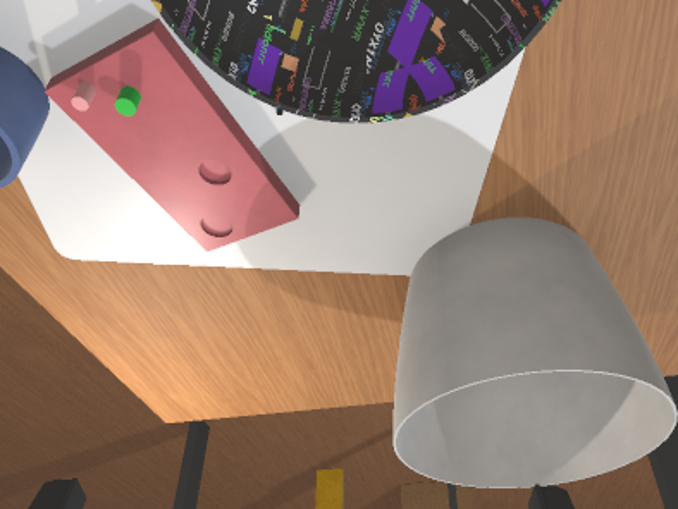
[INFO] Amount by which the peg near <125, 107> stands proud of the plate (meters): 0.015
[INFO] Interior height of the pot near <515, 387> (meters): 0.169
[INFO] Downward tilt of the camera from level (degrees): 42
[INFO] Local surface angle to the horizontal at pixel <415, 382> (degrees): 86
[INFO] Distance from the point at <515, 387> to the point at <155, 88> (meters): 0.457
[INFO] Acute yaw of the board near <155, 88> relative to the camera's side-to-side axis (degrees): 63
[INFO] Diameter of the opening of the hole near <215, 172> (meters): 0.026
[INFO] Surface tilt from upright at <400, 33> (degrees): 48
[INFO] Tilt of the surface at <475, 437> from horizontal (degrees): 84
